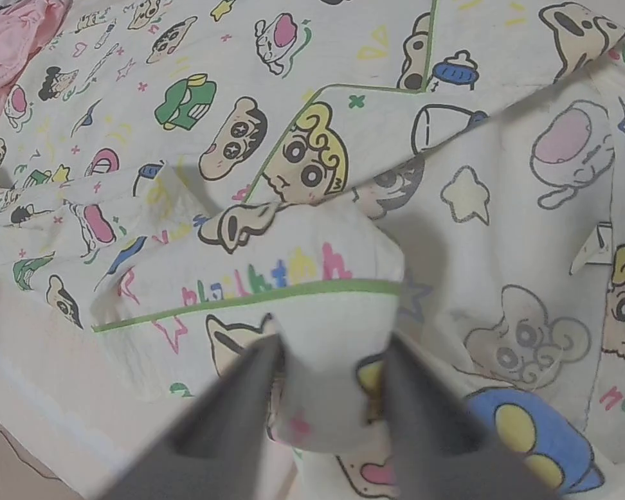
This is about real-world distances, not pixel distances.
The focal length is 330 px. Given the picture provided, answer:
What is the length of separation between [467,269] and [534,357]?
0.144 feet

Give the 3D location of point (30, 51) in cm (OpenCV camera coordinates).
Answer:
(-43.6, -27.0, 34.7)

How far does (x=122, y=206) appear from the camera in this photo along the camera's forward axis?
18.5 cm

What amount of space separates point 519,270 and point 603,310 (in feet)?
0.122

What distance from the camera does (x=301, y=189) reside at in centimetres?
14.0

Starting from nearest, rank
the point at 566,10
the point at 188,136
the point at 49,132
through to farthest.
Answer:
the point at 566,10 → the point at 188,136 → the point at 49,132

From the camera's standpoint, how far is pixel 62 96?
0.922 ft

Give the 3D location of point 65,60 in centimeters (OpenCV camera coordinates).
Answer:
(-30.2, -20.8, 29.6)

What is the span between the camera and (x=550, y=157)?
11.5 centimetres

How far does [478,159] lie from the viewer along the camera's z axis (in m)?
0.118

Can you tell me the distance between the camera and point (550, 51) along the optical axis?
0.095 m

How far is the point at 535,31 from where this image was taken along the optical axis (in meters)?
0.097

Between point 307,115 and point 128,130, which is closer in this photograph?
point 307,115

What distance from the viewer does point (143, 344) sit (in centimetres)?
13.4

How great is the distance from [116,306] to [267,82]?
0.146 metres

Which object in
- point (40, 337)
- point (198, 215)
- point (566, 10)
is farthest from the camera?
point (40, 337)

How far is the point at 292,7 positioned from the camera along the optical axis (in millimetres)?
178

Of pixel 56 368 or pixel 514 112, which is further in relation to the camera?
pixel 56 368

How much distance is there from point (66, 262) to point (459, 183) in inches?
8.93

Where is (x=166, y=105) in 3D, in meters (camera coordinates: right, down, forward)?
(-0.106, -0.099, 0.210)

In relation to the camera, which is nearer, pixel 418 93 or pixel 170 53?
pixel 418 93

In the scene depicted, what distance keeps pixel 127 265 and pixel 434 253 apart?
122 mm

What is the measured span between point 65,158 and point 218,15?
0.178m
